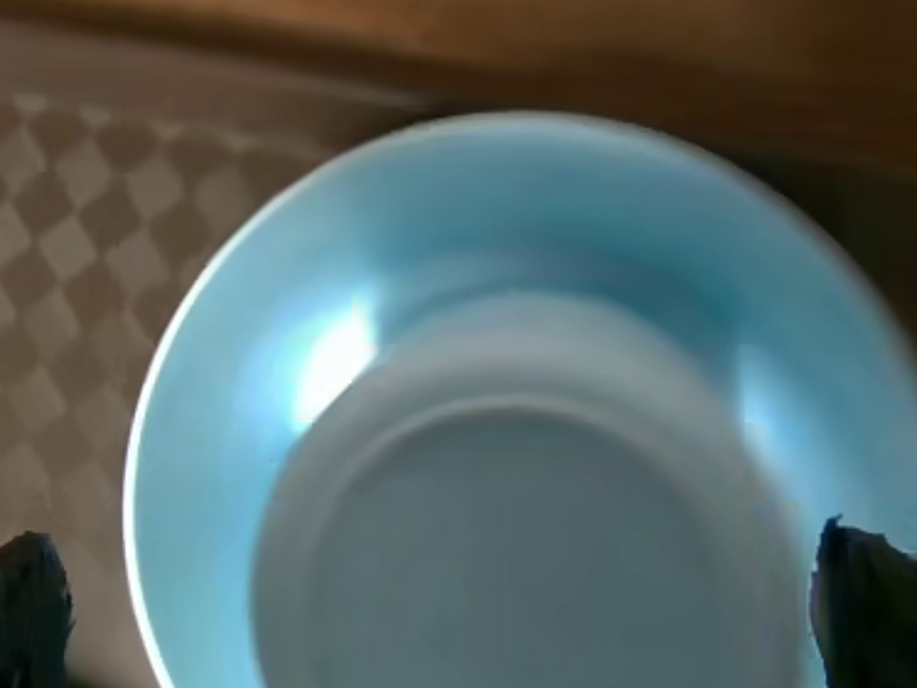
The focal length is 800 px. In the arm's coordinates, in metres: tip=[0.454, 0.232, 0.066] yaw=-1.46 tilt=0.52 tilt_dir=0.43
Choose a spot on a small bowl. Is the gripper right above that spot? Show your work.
Small bowl: pixel (534, 463)
Going straight down, the gripper lands at: (479, 509)
Offset right in the image ≈ 0.011 m
Offset up in the image ≈ 0.010 m
Image right, in the arm's axes = (cos(yaw), sin(yaw)) = (cos(-1.46), sin(-1.46)) = (0.111, -0.994)
Image up, in the arm's axes = (-sin(yaw), cos(yaw)) = (0.994, 0.111)
Move = offset right × image right + offset up × image up = 0.011 × (0.111, -0.994) + 0.010 × (0.994, 0.111) = (0.011, -0.010) m
Goal = tip + move = (0.454, 0.232) + (0.011, -0.010) = (0.465, 0.222) m
Distance to move = √(0.011² + (-0.010)²) = 0.015 m
Lined up (within 0.02 m)? 0.015 < 0.02, so yes
